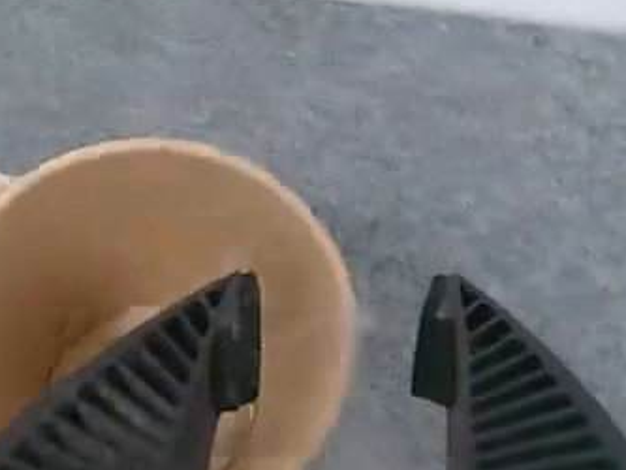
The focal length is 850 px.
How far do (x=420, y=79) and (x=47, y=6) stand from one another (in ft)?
0.663

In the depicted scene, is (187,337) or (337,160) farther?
(337,160)

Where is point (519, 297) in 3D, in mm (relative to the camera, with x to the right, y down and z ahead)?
(99, 30, 415)

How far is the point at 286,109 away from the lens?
43.6cm

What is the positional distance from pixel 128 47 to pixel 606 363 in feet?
0.921

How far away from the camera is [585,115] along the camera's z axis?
475 millimetres

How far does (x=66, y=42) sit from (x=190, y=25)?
0.065 m

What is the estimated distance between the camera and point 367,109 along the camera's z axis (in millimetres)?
447

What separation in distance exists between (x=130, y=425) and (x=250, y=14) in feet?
1.275

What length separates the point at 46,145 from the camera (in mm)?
401

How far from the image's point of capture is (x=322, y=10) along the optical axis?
47.2 centimetres

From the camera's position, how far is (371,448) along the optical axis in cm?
36.8

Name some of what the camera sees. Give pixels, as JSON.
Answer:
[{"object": "stacked brown paper cups", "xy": [85, 252]}]

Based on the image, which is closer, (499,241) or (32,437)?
(32,437)

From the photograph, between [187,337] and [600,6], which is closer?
[187,337]

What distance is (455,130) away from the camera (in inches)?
17.84

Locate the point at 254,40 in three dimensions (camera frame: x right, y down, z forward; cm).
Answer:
(-3.1, -10.5, 45.3)

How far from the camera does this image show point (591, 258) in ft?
1.422
